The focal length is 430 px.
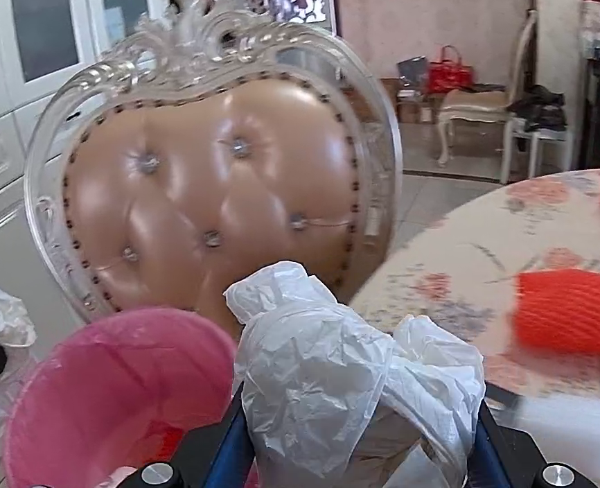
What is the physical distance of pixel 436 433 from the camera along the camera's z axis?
87 mm

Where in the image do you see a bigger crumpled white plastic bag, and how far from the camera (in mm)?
(355,371), 92 mm

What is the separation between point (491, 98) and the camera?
99.96 inches

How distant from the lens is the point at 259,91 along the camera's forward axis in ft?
1.800

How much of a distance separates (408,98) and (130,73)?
354.8 centimetres

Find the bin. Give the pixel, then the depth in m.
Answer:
[77, 385], 0.382 m

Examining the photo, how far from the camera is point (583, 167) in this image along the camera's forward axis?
1989mm

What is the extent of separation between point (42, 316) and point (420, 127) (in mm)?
3354

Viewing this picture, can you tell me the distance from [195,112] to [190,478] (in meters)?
0.530

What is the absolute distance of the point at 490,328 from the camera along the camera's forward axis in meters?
0.366

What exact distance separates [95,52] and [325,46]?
47.00 inches

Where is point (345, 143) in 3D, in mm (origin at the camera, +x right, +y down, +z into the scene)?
(58, -135, 560)

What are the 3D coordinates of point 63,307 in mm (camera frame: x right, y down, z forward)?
(-854, 201, 1351)

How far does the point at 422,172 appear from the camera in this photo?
9.194 feet

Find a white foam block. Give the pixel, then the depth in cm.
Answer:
(576, 419), 21.1 cm

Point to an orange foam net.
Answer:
(580, 315)

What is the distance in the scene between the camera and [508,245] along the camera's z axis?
0.484 m

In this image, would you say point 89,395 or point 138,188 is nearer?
point 89,395

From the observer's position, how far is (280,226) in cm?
57.0

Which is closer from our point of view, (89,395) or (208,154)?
(89,395)

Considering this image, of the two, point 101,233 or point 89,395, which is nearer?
point 89,395
